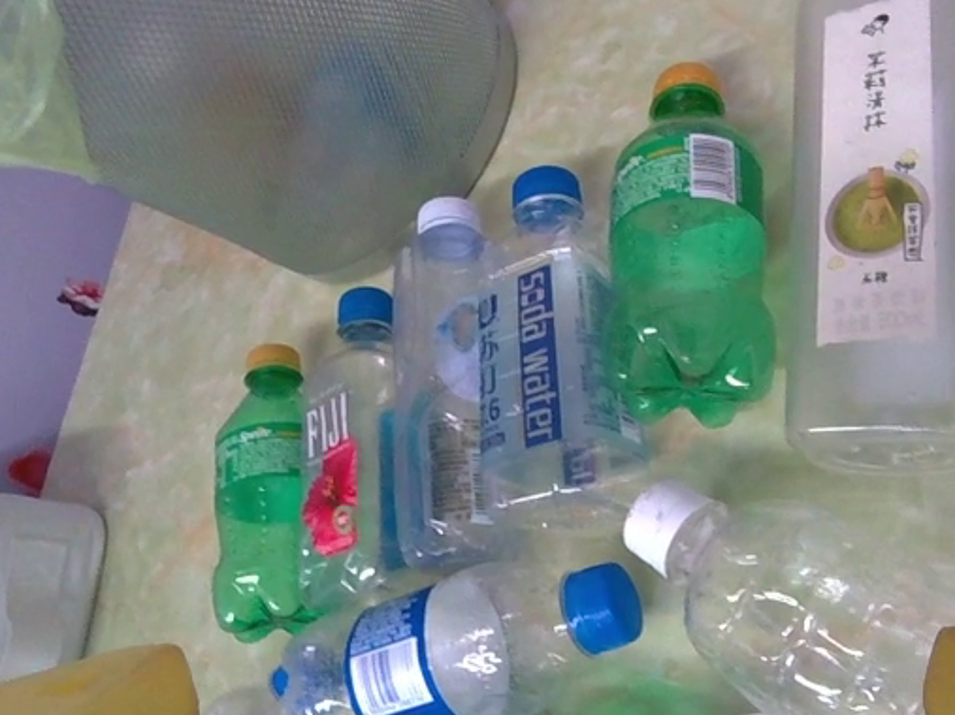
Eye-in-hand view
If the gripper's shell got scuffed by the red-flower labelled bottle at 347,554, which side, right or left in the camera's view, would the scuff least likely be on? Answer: right
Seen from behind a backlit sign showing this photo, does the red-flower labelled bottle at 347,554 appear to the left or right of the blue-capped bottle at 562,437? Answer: right
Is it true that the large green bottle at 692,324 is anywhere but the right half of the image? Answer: no
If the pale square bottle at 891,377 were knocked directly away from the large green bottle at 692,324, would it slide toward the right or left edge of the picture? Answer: right
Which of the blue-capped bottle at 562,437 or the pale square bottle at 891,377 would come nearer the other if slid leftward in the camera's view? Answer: the pale square bottle
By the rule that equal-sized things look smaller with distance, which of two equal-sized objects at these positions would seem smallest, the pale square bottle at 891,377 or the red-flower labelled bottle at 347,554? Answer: the red-flower labelled bottle
